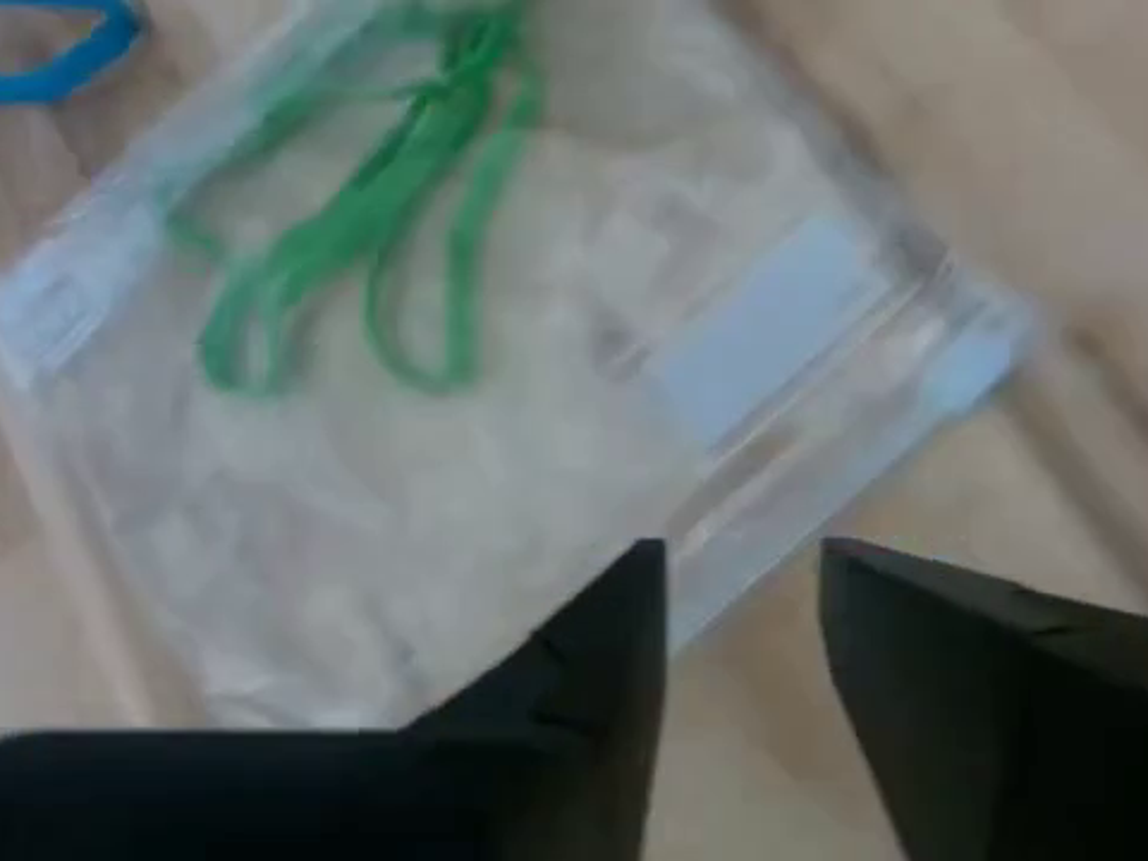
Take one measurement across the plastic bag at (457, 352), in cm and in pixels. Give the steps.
Real size: about 16.7 cm
Edges: (147, 609), (781, 85)
Size in pixels = sqrt((781 - 147)^2 + (609 - 85)^2) = 823 px
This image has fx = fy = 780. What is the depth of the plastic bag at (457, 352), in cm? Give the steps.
Depth = focal length * real size / size in pixels = 780 * 16.7 / 823 = 15.8 cm
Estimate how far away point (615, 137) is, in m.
0.154
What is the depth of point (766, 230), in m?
0.147
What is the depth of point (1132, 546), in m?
0.129
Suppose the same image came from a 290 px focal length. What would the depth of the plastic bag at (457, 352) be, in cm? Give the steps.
Depth = focal length * real size / size in pixels = 290 * 16.7 / 823 = 5.9 cm
